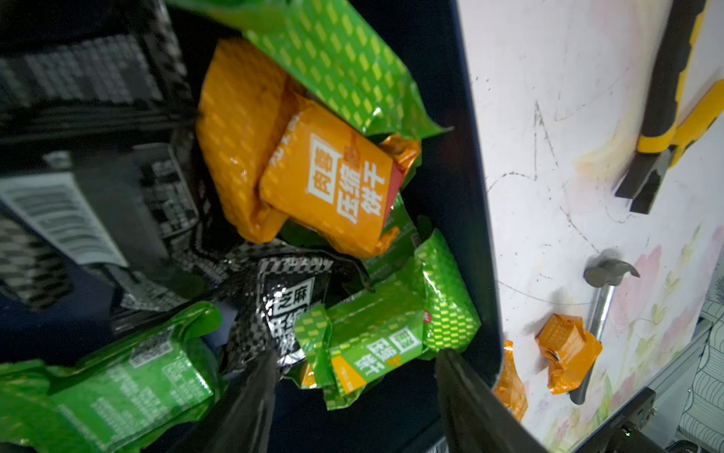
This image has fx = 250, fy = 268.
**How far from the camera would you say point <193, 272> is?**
8.2 centimeters.

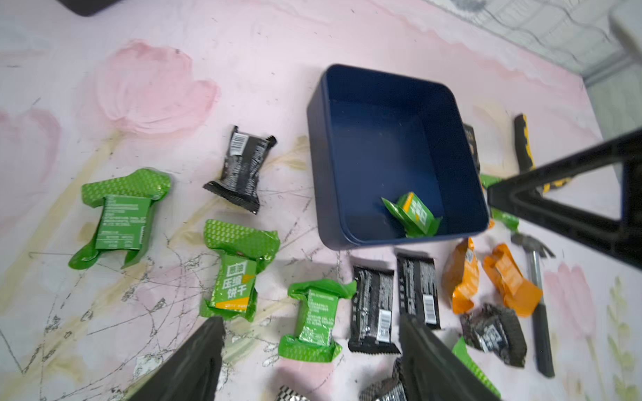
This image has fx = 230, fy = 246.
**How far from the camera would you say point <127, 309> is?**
18.5 centimeters.

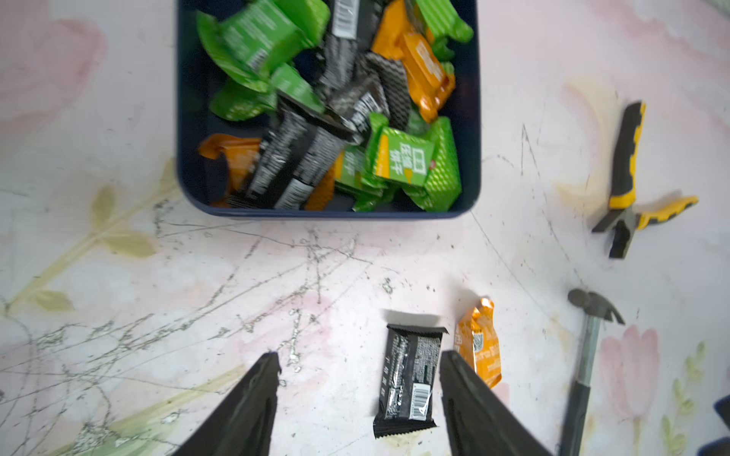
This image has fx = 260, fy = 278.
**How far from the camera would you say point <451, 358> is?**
9.2 centimeters.

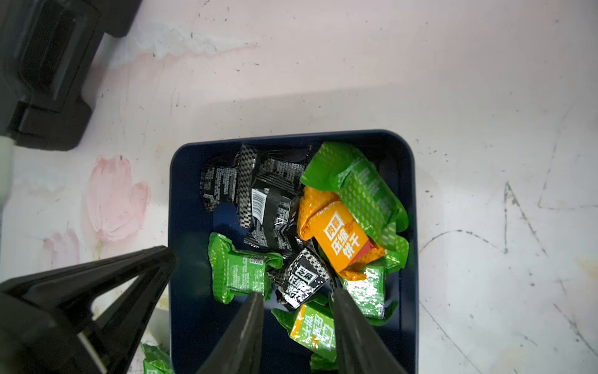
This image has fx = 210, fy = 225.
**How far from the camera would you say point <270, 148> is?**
18.9 centimeters.

